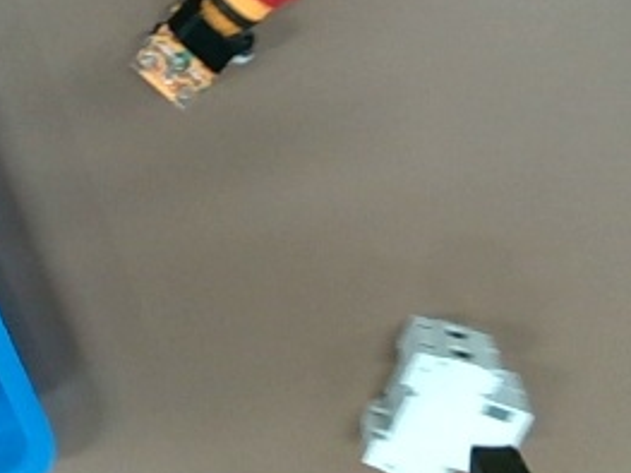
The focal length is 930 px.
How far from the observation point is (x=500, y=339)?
50.2cm

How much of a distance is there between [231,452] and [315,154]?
7.36 inches

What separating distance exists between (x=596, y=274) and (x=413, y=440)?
4.90 inches

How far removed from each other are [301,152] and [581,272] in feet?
0.511

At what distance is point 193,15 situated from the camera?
40.0cm

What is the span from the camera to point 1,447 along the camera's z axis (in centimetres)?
51.9

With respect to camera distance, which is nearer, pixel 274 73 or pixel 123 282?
pixel 274 73

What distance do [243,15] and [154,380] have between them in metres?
0.220

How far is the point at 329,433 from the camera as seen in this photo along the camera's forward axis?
0.531 meters

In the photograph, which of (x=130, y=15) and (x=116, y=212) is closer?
(x=130, y=15)

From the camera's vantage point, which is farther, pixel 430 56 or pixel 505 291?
pixel 505 291

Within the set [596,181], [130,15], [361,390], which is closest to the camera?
[130,15]

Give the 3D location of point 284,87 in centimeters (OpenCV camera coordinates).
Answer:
(-1.5, -7.1, 44.0)

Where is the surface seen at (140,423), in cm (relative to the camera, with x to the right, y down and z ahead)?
(-9.9, 10.4, 52.9)

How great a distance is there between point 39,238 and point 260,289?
11.8 cm

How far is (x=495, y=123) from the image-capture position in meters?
0.447

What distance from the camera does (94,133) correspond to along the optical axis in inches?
17.74

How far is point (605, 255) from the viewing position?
1.571 ft

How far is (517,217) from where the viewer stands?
470 mm

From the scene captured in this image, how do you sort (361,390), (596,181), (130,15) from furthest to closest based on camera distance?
1. (361,390)
2. (596,181)
3. (130,15)

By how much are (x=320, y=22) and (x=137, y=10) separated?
8.6 cm

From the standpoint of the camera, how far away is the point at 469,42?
42.9 cm

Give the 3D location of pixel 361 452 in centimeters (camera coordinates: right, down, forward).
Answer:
(2.4, 11.9, 53.6)
